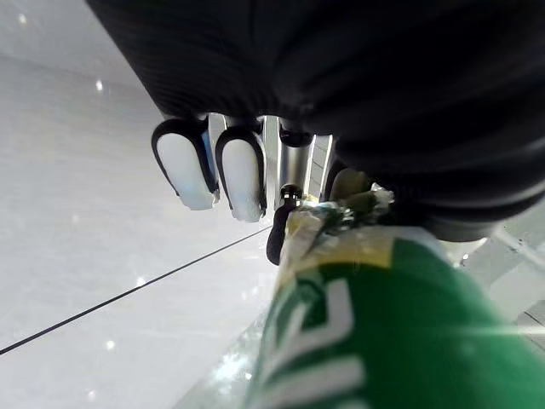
<question>i need the depth for point (x=364, y=169)
Roughly is fine.</question>
<answer>77mm.</answer>
<question>i need the depth for point (x=238, y=295)
Roughly is fine.</question>
<answer>633mm.</answer>
<question>i need the depth for point (x=295, y=98)
Roughly is fine.</question>
<answer>64mm.</answer>
<question>i need the depth for point (x=354, y=263)
Roughly is fine.</question>
<answer>71mm.</answer>
<question>i need the depth for point (x=81, y=281)
Roughly is fine.</question>
<answer>447mm.</answer>
<question>i need the depth for point (x=395, y=208)
Roughly is fine.</question>
<answer>91mm.</answer>
<question>If you stretched a string from point (x=238, y=295) straight to point (x=354, y=263), how long would it be? Roughly is fine.</question>
<answer>604mm.</answer>
<question>Along the viewing direction, how far away is point (x=238, y=323)? Roughly is fine.</question>
<answer>567mm.</answer>
